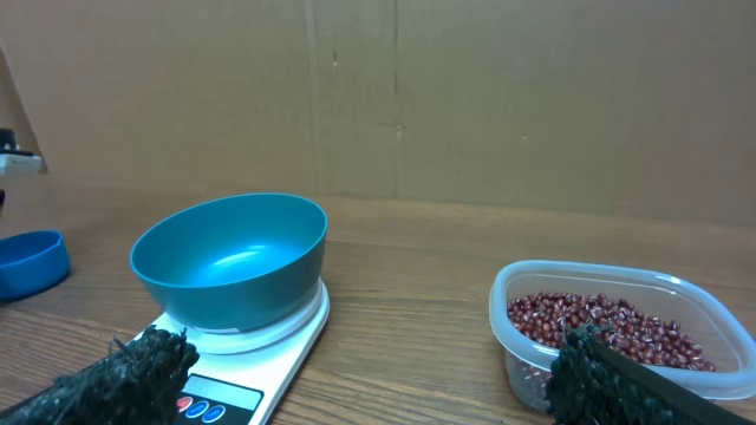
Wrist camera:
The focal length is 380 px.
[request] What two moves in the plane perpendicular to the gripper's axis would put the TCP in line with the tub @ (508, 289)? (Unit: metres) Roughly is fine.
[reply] Aligning the claw with the tub @ (508, 289) in the tool frame takes 0.11 m to the right and 0.12 m down.
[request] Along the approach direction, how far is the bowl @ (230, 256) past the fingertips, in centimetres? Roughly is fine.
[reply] 28 cm forward.
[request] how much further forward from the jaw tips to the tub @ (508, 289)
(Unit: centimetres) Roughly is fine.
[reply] It's 19 cm.
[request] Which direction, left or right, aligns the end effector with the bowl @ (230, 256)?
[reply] Pretty sure it's left.
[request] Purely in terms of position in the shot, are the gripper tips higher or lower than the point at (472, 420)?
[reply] In the shot, the gripper tips appear higher than the point at (472, 420).
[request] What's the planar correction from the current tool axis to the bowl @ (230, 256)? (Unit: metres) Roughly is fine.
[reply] You'd move 0.16 m to the left and 0.14 m down.
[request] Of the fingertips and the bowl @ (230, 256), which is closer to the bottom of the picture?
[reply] The fingertips are nearer the bottom of the picture than the bowl @ (230, 256).
